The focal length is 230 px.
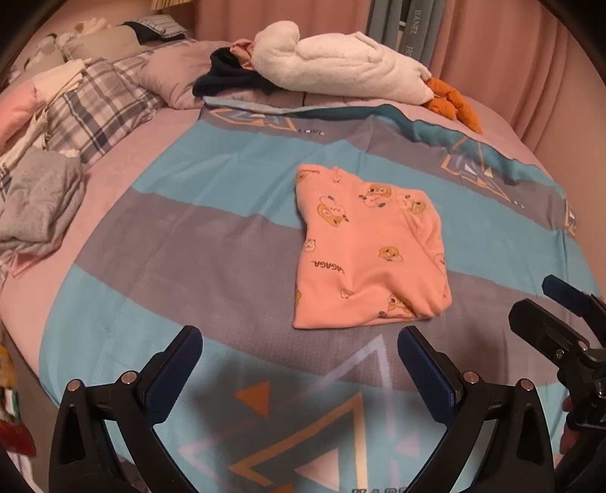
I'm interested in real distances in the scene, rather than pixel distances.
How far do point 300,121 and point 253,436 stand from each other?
0.617 meters

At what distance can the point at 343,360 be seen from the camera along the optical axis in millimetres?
206

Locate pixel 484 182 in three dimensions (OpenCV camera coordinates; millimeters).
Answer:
(478, -203, 450)

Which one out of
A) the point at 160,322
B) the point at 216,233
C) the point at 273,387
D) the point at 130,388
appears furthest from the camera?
the point at 216,233

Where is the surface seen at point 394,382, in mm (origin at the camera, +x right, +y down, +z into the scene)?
(89, 119, 193)

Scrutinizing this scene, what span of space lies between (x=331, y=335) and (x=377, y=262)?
0.294 ft

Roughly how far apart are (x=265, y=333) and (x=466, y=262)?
0.978 ft

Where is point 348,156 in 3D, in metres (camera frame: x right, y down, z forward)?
(0.087, -0.198, 0.411)

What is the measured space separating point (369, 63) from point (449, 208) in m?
0.404

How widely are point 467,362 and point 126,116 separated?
3.093 ft

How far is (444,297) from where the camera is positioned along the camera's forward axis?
224 millimetres

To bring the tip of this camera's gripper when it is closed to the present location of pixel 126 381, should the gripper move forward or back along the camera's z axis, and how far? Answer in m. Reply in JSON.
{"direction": "back", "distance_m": 0.074}

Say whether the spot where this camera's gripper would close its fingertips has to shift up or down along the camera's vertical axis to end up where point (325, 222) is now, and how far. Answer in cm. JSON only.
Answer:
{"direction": "up", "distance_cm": 7.7}

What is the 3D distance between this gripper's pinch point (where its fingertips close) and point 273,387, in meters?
0.101

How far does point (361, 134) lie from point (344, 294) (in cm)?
38.0

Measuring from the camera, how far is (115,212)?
0.293 metres

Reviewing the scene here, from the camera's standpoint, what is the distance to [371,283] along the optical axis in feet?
0.758

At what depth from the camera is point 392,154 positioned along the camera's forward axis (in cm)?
44.9

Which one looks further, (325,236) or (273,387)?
(325,236)

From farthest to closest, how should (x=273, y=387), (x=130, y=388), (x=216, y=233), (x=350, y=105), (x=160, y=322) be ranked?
(x=350, y=105)
(x=216, y=233)
(x=160, y=322)
(x=273, y=387)
(x=130, y=388)

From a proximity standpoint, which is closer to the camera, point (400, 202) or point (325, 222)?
point (325, 222)

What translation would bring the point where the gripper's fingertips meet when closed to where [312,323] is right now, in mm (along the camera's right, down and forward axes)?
(9, 25, 85)

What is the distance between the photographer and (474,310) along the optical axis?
0.798ft

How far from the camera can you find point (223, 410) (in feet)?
0.553

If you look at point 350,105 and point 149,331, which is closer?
point 149,331

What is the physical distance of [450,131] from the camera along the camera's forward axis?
45.0 centimetres

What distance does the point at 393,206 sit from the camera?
0.283m
